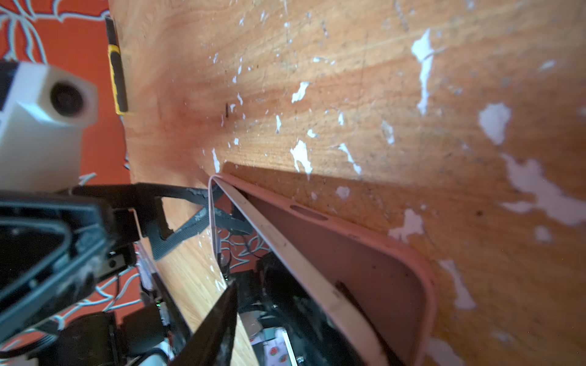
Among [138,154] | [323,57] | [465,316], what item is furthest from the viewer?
[138,154]

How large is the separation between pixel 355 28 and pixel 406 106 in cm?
3.6

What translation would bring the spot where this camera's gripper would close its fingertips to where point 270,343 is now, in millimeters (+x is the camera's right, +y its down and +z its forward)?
(-7, 25, 5)

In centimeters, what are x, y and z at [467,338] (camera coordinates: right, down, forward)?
(5.7, 4.8, 6.5)

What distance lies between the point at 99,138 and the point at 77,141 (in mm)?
481

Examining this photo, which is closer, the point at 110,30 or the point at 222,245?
the point at 222,245

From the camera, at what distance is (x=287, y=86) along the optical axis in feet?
0.354

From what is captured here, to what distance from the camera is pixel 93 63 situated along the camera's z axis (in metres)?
0.489

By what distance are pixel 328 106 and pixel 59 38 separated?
67.6 cm

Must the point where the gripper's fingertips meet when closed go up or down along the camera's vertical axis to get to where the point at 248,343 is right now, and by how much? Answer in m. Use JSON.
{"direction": "down", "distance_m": 0.079}

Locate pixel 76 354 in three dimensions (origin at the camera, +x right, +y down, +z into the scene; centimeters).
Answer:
(-27.3, 21.7, 26.7)

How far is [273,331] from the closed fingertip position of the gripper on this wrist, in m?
0.018

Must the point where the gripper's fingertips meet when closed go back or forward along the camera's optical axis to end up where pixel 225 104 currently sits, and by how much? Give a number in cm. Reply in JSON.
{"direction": "forward", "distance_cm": 5.9}

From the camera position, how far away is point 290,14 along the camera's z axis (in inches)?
3.97

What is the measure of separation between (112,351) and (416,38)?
0.460 meters

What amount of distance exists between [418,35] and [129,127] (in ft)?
1.813

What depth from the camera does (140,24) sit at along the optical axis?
29.4 cm

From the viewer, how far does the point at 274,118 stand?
11.7cm

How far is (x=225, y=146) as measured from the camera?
0.160 metres

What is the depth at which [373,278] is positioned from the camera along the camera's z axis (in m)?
0.079

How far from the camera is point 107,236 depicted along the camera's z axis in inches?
2.96

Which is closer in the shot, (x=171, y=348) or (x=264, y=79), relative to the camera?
(x=264, y=79)

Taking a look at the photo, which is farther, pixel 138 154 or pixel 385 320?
pixel 138 154

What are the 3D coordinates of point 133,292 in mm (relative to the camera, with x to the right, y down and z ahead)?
(-445, 314, 597)

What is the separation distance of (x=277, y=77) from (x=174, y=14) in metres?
0.170

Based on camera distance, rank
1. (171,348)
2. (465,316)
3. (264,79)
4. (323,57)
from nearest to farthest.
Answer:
(465,316)
(323,57)
(264,79)
(171,348)

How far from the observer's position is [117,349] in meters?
0.300
